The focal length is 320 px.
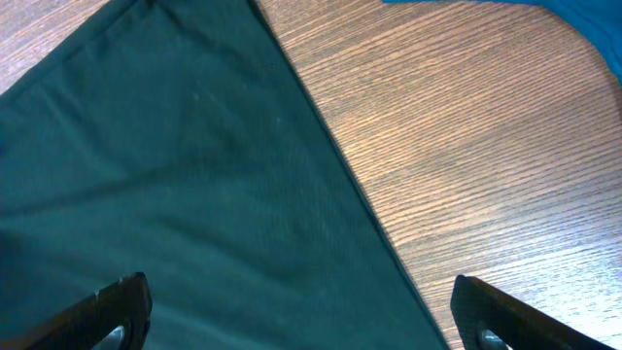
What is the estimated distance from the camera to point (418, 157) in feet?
0.697

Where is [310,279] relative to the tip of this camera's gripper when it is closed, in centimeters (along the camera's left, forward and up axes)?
(-0.2, 14.1, -4.4)

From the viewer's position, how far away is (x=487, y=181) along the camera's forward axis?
20.5cm

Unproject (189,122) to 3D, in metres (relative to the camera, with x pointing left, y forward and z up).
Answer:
(0.093, 0.245, 0.040)

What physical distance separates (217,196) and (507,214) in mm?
205

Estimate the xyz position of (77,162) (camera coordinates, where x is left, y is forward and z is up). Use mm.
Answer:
(200, 270, 9)

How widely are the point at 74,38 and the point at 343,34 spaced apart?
223 millimetres

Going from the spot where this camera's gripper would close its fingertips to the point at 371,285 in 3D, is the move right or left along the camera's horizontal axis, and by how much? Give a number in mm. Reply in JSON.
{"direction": "right", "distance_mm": 46}

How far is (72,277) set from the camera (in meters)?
0.282

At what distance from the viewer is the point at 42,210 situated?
0.283 m

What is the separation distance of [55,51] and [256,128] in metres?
0.191

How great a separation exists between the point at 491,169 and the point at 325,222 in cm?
11.6

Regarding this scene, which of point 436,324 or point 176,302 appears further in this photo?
point 176,302

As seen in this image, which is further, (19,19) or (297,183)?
(19,19)

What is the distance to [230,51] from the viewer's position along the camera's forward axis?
0.232 metres

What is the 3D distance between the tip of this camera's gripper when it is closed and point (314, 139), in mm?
144

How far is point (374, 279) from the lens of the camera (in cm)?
22.6

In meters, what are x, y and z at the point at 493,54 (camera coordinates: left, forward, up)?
(-0.117, 0.197, 0.075)

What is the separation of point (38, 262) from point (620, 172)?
458mm

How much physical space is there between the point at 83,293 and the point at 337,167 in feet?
0.841

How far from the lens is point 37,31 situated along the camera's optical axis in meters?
0.265

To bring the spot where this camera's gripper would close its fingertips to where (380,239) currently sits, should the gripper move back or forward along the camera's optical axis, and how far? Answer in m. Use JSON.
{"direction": "forward", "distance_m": 0.128}

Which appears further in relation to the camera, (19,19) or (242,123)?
(19,19)

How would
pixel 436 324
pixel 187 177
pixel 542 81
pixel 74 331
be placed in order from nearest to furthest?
1. pixel 74 331
2. pixel 542 81
3. pixel 436 324
4. pixel 187 177

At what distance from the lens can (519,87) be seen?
19.6cm

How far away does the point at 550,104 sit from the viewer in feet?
0.635

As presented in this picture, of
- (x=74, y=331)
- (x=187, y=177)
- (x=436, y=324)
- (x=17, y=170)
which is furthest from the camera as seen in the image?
(x=17, y=170)
